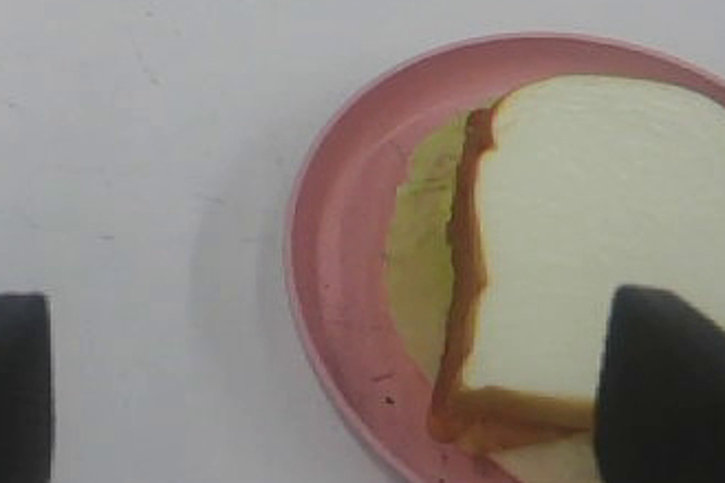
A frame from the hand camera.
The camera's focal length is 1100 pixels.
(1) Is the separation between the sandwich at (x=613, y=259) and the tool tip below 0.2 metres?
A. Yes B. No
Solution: B. No
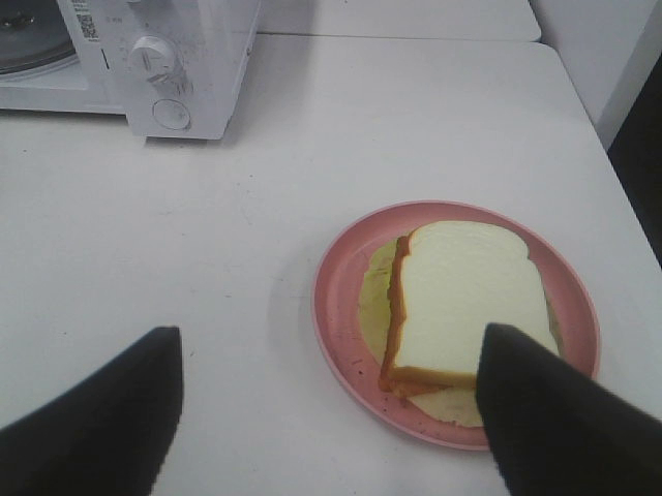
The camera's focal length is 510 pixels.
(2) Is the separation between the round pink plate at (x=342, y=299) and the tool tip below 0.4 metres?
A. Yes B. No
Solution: A. Yes
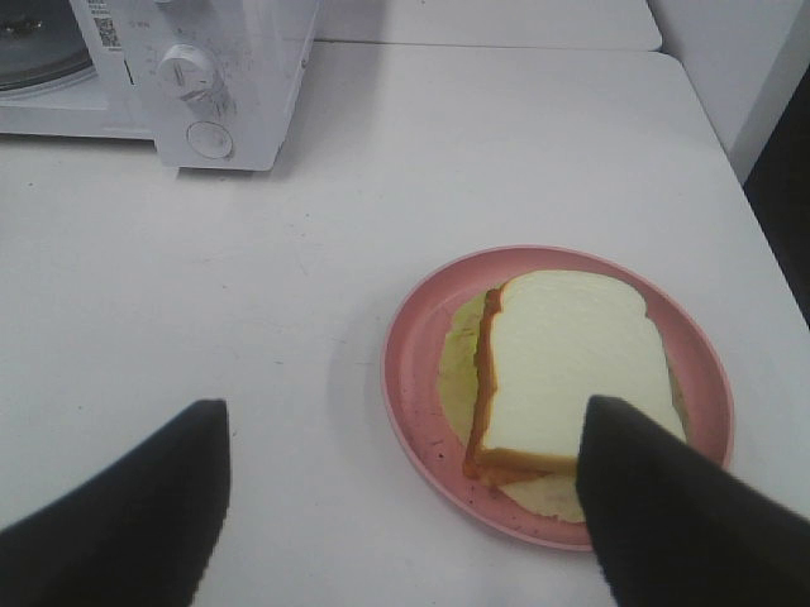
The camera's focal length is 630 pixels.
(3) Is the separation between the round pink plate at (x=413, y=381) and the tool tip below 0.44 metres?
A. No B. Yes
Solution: B. Yes
